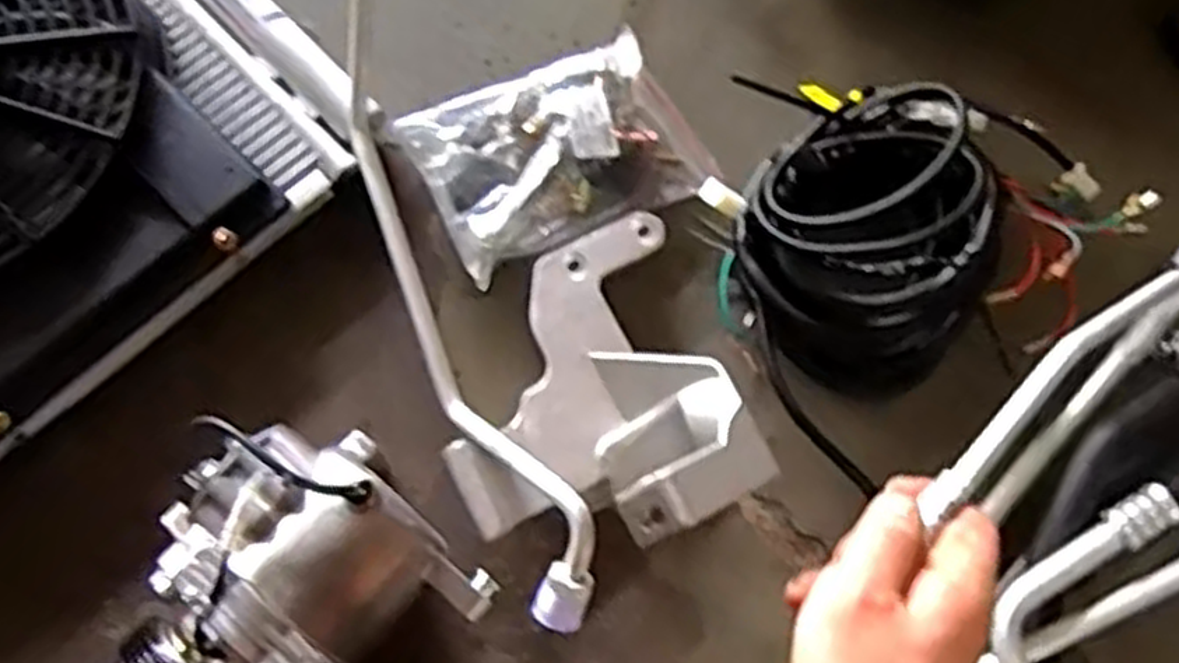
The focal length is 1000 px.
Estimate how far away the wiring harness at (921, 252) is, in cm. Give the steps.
Endpoints: (831, 464), (1156, 193)
Actual size ~ 25.4 cm
Size in the image = sqrt((1156 - 831)**2 + (464 - 193)**2) = 423 px
Depth = focal length * actual size / size in the image = 1000 * 25.4 / 423 = 60.0 cm
